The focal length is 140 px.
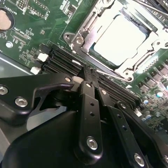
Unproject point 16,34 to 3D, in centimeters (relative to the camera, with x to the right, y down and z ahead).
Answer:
(-7.6, -5.5, 15.1)

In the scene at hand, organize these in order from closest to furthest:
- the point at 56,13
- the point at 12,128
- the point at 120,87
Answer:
the point at 12,128 → the point at 56,13 → the point at 120,87

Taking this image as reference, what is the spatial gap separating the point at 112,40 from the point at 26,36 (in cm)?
9.5

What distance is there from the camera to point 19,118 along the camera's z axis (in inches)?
2.57

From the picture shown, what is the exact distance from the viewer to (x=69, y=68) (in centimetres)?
17.0

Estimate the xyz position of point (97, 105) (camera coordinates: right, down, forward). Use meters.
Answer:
(0.009, 0.014, 0.095)

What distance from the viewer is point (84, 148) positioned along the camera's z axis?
0.193ft

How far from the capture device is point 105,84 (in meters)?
0.18

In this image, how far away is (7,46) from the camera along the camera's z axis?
0.515 feet

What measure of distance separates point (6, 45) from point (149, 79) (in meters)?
0.18

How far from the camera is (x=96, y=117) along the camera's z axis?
0.08 metres

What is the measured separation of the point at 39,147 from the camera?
57 mm

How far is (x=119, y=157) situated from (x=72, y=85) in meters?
0.06

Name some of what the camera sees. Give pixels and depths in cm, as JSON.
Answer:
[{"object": "cpu cover", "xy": [85, 26], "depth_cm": 13.9}]

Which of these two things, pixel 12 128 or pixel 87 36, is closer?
pixel 12 128

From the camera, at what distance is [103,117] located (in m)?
0.10

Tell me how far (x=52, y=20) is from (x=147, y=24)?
0.10 m

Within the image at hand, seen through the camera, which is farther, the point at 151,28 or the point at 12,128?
the point at 151,28
